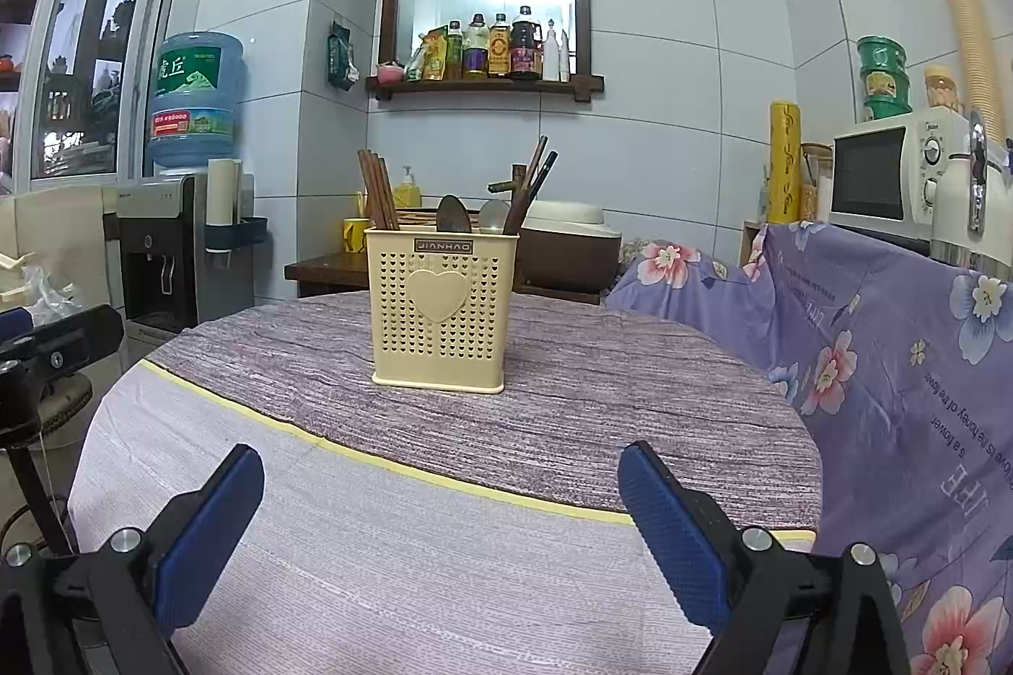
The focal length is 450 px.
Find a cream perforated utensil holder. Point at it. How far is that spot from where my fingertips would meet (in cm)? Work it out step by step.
Where the fingertips would meet: at (444, 442), depth ≈ 12.9 cm
Cream perforated utensil holder: at (441, 288), depth ≈ 40.6 cm
Ahead = object depth − fingertip depth = 40.6 − 12.9 = 27.7 cm
Right of the fingertips ≈ -0.1 cm
Down from the fingertips ≈ -6.5 cm
Straight-line distance = √(ahead² + right² + down²) = √(27.7² + (-0.1)² + (-6.5)²) = 28.5 cm
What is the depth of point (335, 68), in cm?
112.5
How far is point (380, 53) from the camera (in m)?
1.329
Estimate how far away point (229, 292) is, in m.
1.138
